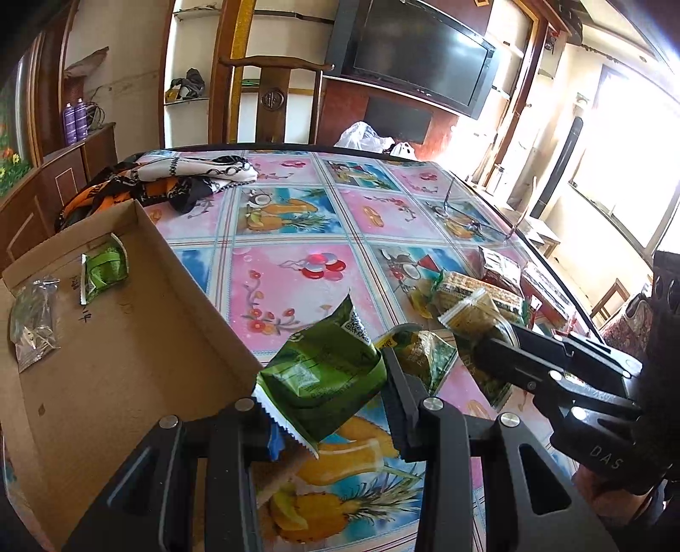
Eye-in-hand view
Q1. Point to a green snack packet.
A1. (323,374)

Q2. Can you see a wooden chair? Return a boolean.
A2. True

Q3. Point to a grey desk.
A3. I can't see the grey desk here.

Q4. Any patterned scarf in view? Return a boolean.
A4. True

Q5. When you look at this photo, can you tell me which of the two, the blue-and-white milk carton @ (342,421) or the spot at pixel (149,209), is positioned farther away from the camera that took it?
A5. No blue-and-white milk carton in view, so I can't say.

